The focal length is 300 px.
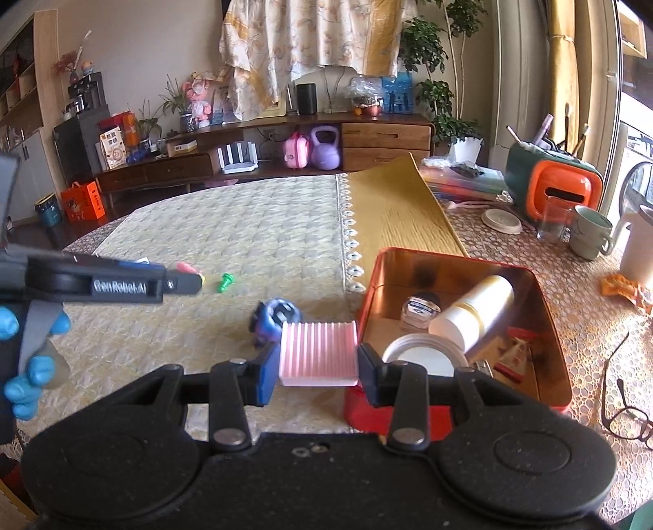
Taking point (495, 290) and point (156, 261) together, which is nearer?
point (495, 290)

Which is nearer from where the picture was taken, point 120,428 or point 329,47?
point 120,428

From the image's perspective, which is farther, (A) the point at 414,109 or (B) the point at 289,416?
(A) the point at 414,109

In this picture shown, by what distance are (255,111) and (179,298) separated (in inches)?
69.61

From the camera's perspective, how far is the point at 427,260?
31.5cm

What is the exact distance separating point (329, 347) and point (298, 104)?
6.371 ft

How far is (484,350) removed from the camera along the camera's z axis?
0.269m

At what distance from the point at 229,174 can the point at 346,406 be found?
1.867 meters

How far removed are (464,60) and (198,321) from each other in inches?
73.39

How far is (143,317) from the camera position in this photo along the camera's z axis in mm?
346

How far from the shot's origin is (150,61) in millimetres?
1576

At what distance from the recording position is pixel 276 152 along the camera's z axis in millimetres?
1934

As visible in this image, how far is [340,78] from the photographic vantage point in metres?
1.631

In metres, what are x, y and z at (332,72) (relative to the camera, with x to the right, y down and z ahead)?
(0.070, -1.309, 1.611)

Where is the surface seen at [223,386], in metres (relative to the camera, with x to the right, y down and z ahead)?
(-0.027, 0.030, 0.076)

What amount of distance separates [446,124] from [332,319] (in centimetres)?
156.9

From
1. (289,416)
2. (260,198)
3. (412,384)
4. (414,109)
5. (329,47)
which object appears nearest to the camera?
(412,384)

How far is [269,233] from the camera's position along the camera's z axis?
490 millimetres

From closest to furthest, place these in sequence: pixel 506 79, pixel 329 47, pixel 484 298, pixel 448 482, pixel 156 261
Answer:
pixel 448 482 < pixel 484 298 < pixel 156 261 < pixel 506 79 < pixel 329 47

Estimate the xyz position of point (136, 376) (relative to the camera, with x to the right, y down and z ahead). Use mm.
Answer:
(-197, 105, 271)

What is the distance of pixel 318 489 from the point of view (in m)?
0.043

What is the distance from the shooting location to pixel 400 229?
0.478m

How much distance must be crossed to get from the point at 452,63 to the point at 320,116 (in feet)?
2.846
